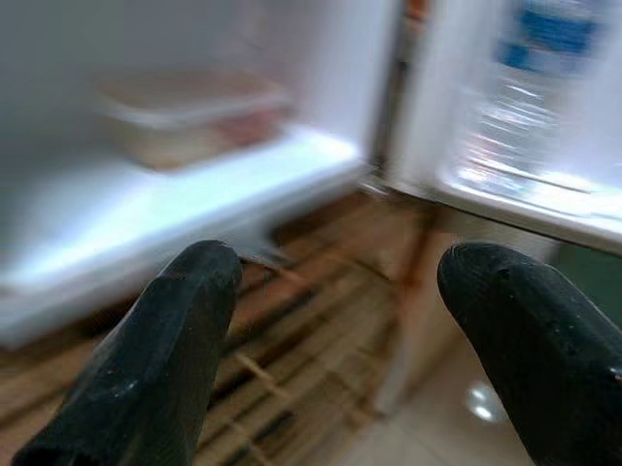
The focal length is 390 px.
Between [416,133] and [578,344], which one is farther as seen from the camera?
[416,133]

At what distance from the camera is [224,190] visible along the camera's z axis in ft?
1.095

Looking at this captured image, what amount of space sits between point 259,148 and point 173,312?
352 millimetres

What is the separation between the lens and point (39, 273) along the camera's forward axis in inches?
9.20

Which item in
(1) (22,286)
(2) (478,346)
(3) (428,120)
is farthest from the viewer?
(3) (428,120)

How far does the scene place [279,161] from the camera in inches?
15.15

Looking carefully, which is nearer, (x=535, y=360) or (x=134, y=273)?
(x=535, y=360)

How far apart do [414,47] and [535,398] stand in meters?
0.288

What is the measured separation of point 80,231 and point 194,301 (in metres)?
0.245

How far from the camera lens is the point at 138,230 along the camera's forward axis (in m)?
0.280

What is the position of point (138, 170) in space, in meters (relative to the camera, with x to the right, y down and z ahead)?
(-0.151, -0.051, 0.344)

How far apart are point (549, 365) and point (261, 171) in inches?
12.79

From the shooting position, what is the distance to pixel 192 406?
0.229ft

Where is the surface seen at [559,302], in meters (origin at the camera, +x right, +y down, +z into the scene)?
(0.043, 0.013, 0.065)

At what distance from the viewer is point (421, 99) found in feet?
1.089

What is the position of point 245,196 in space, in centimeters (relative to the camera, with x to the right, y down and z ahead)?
(-5.4, -2.7, 33.1)

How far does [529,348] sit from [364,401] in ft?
2.619

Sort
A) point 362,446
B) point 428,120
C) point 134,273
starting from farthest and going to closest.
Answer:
point 362,446 → point 428,120 → point 134,273

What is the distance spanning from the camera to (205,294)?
75mm

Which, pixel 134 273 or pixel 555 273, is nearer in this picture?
pixel 555 273

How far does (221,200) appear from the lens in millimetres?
321

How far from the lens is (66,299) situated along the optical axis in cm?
23.9

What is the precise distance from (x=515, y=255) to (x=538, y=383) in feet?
0.082
